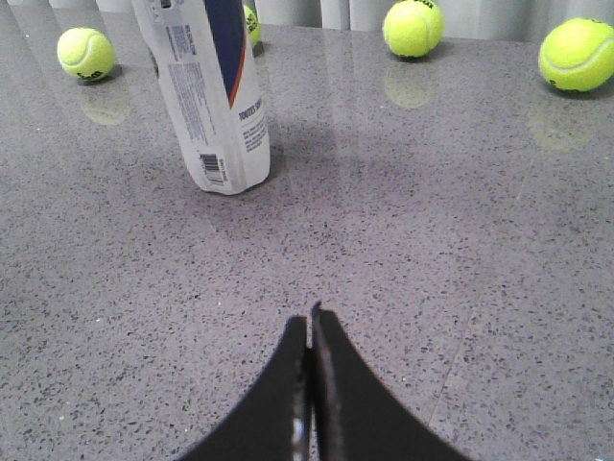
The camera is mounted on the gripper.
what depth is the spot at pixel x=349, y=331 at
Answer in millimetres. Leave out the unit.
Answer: 281
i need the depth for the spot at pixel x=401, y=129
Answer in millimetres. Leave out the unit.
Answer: 450
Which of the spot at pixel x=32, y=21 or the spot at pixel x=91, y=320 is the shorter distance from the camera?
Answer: spot at pixel x=91, y=320
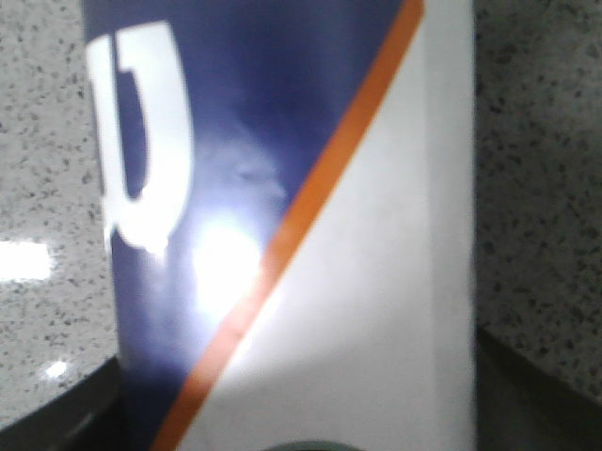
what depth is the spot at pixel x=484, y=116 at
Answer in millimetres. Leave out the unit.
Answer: 125
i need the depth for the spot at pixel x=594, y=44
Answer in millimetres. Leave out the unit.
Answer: 117
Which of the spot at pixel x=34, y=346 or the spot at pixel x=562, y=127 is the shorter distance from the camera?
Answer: spot at pixel x=562, y=127
